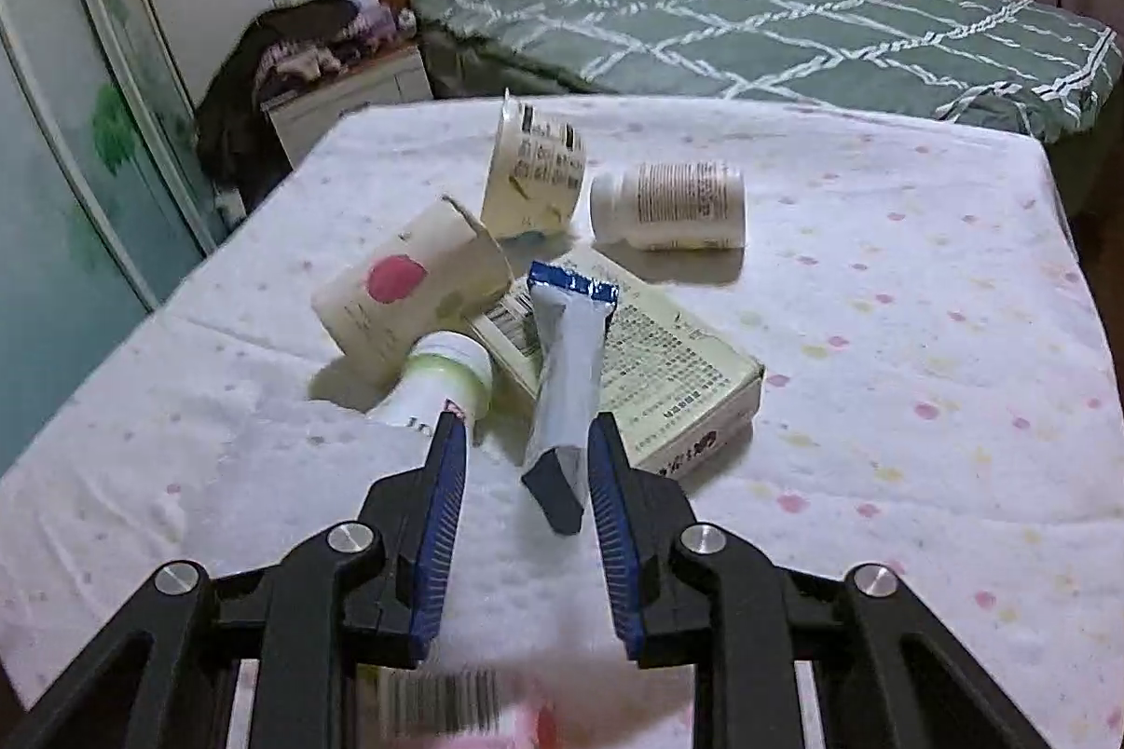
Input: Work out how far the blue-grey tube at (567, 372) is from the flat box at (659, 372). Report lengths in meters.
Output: 0.055 meters
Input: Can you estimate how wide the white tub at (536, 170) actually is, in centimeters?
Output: 5.4 centimeters
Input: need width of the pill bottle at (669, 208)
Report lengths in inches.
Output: 1.9 inches
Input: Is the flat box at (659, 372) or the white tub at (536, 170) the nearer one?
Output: The flat box
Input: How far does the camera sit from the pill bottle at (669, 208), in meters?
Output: 0.288 meters
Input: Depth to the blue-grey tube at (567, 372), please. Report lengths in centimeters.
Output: 17.2 centimeters
